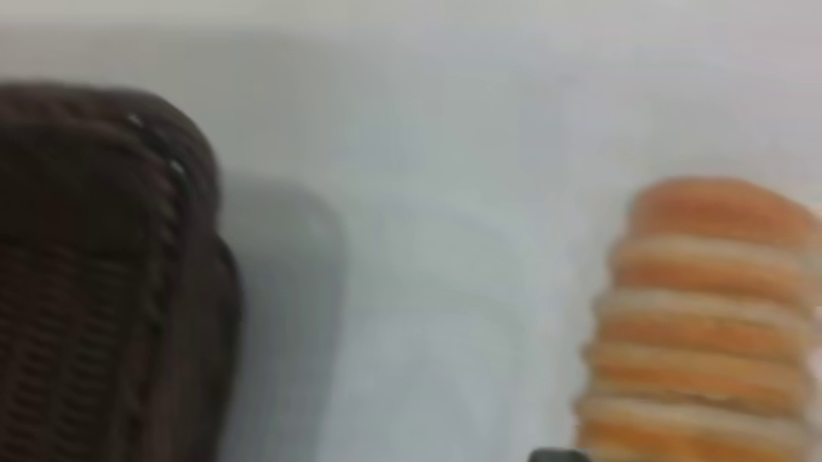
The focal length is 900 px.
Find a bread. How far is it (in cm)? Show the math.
Pixel: (659, 319)
Edges: (700, 350), (707, 296)
Size in pixels = √((707 − 700)² + (350 − 296)²) = 54 px
Actual size ≈ 1.5 cm
Depth = focal length × actual size ÷ size in pixels = 900 × 1.5 ÷ 54 = 25.0 cm
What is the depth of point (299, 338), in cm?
32.1
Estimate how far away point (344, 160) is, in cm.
33.1
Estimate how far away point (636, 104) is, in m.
0.301
